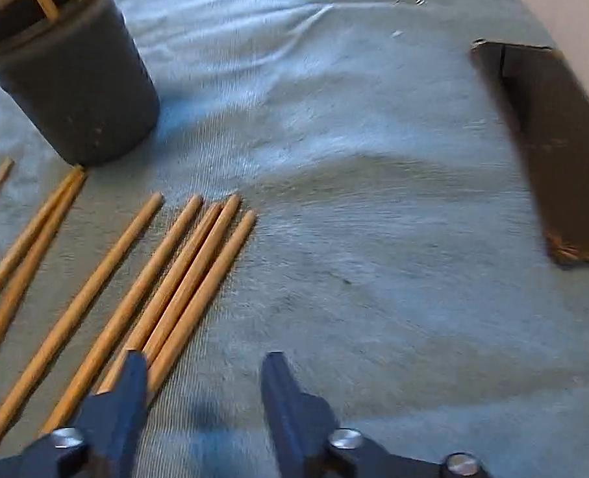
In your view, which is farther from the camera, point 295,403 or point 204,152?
point 204,152

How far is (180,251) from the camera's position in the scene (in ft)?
0.603

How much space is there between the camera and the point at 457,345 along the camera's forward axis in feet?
0.503

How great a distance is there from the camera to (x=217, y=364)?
0.512ft

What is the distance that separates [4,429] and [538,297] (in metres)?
0.262

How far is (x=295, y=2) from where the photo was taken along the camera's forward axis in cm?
28.0

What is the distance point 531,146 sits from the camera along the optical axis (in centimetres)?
19.1

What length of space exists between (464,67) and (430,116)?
6.1cm

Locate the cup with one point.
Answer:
[73,83]

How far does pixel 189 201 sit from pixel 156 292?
0.164ft

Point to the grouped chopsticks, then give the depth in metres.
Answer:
[190,278], 0.171 metres

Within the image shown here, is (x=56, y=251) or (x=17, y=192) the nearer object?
(x=56, y=251)

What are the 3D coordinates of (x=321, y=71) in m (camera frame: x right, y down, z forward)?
(0.021, -0.104, 0.235)

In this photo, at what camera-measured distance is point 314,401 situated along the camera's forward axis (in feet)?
0.318

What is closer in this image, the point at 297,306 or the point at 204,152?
the point at 297,306

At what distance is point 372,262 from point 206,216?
80 mm

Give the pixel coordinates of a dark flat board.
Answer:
[560,155]

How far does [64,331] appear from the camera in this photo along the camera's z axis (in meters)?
0.161

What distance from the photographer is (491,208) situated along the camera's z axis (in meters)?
0.183

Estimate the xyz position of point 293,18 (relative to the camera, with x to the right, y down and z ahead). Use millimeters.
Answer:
(8, -164, 267)
